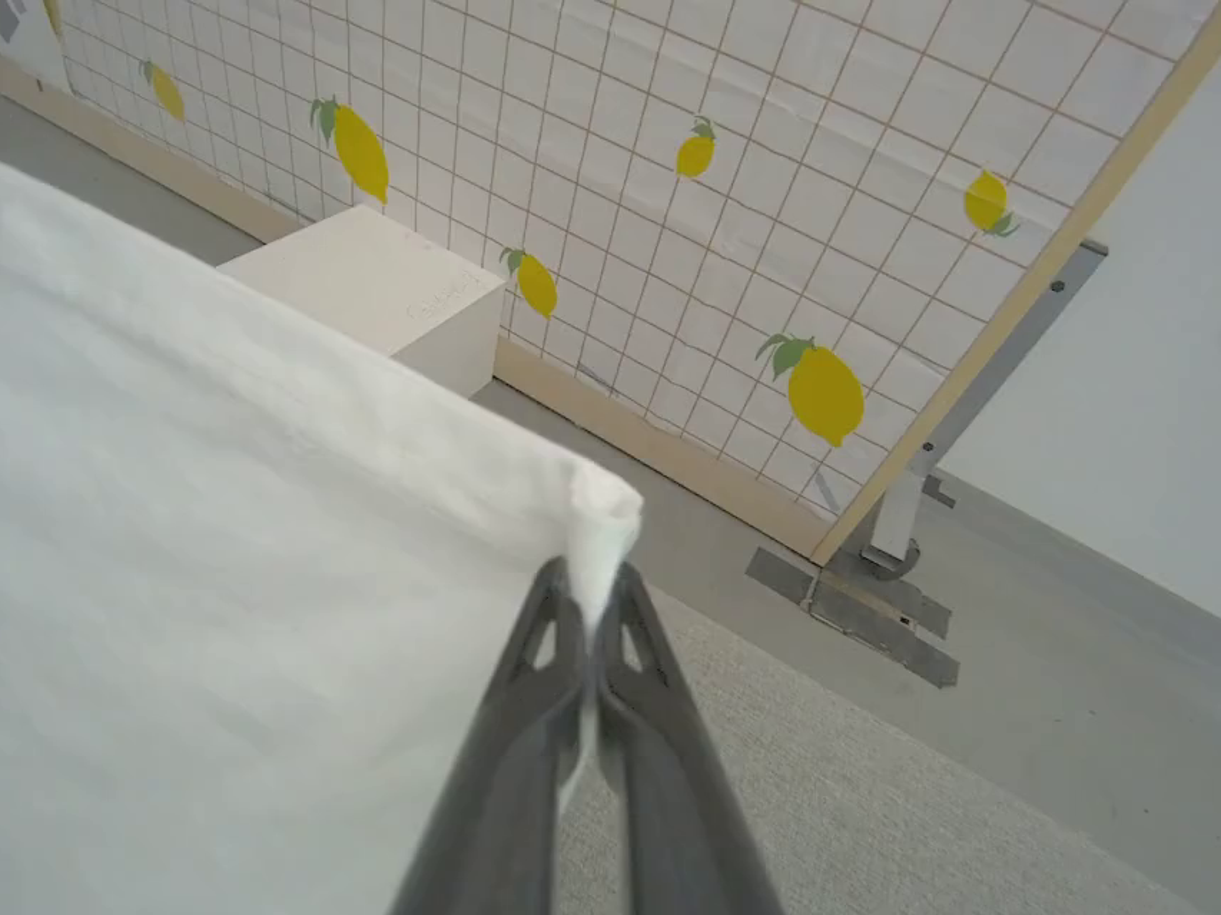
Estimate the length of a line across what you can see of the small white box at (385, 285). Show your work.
Real size ≈ 26.5 cm
Edges: (288, 236), (495, 342)
Apparent size = √((495 − 288)² + (342 − 236)²) = 233 px
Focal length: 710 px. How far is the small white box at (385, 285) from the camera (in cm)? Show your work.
Distance = focal length × real size / apparent size = 710 × 26.5 / 233 = 80.8 cm
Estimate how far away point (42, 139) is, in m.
1.115
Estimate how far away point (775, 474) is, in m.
0.794
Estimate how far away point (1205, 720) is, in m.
0.824
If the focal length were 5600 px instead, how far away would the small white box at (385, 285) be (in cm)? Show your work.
Distance = focal length × real size / apparent size = 5600 × 26.5 / 233 = 636.9 cm
